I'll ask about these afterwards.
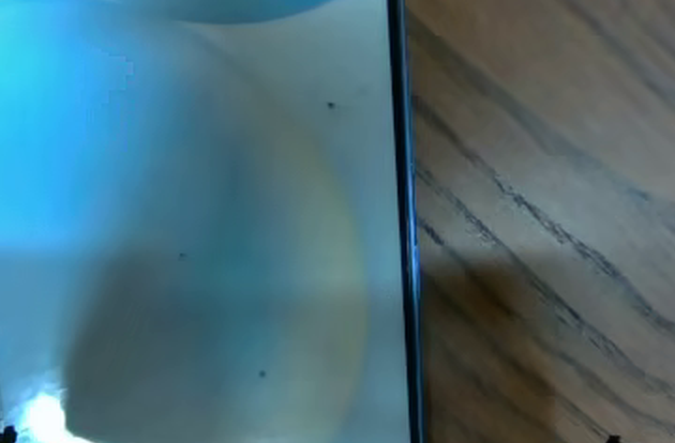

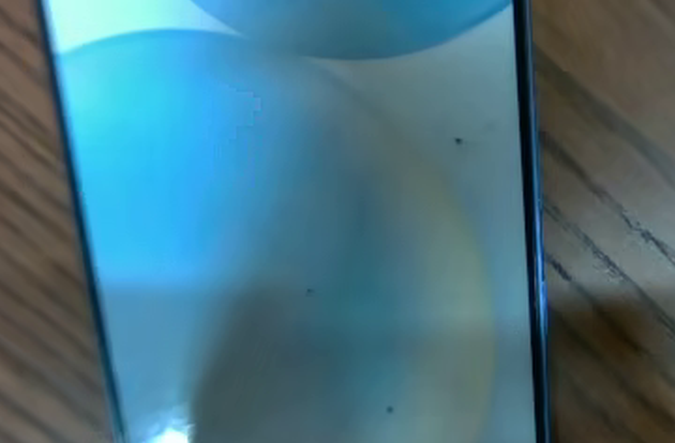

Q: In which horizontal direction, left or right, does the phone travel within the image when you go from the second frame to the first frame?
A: left
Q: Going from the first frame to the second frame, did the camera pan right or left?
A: left
